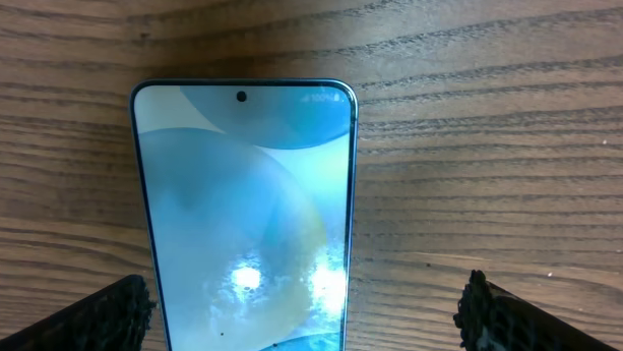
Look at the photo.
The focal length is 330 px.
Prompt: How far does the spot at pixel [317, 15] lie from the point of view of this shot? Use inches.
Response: 4.3in.

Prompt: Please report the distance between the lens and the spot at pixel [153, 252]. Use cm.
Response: 12.5cm.

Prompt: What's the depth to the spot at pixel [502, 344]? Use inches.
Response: 3.1in.

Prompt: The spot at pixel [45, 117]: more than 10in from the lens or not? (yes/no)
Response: No.

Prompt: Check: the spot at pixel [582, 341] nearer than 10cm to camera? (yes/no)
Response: Yes.

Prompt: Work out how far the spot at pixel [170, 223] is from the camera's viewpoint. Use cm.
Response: 12.1cm.

